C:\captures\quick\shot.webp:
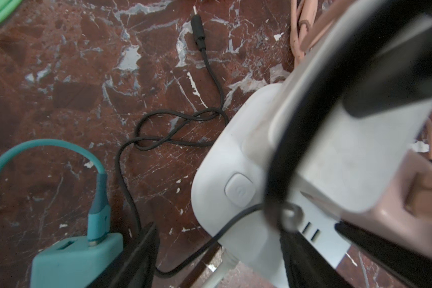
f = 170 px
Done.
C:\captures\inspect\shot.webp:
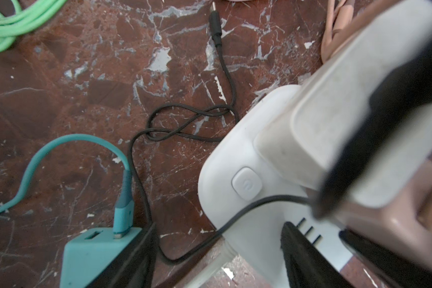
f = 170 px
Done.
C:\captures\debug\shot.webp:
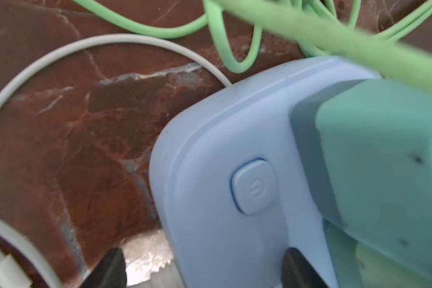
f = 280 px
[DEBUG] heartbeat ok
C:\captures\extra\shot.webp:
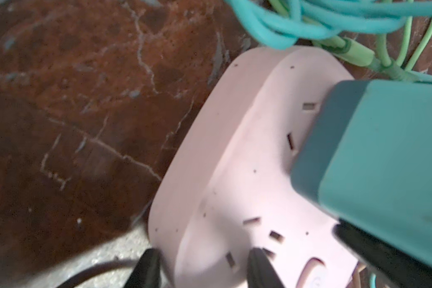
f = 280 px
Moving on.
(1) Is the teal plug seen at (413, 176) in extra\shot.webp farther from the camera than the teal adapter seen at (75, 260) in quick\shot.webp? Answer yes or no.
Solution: no
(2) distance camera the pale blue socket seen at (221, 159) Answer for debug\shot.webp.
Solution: 83 millimeters
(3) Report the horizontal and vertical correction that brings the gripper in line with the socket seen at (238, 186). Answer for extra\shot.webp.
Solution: right: 12 millimeters; up: 26 millimeters
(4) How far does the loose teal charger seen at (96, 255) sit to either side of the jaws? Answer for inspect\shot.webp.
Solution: left: 72 millimeters
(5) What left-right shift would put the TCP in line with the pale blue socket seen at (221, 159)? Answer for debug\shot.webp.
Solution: right: 6 millimeters
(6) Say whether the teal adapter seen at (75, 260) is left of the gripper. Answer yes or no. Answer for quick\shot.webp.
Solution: yes
